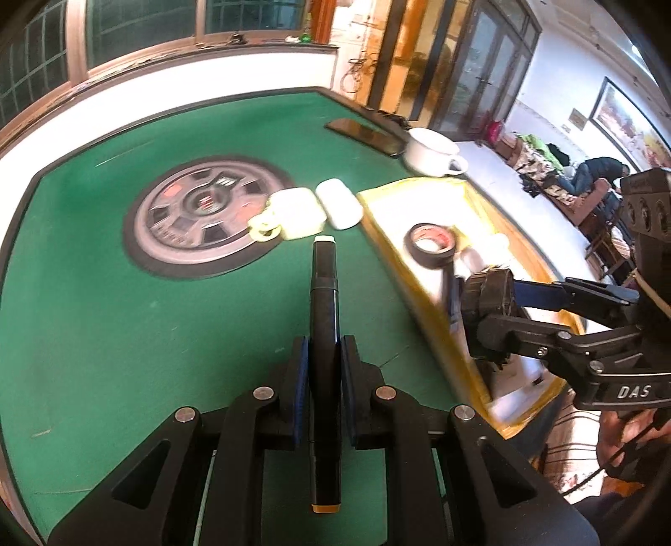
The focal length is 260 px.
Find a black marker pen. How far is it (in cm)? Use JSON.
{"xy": [323, 311], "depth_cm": 12.6}
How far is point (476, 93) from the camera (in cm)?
214.9
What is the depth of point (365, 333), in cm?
21.5
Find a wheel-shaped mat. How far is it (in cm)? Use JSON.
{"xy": [201, 214], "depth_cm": 26.6}
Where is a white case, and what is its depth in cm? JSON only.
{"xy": [339, 202], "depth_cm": 27.1}
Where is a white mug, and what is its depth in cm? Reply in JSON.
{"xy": [434, 151], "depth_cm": 33.1}
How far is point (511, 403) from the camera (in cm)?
18.1
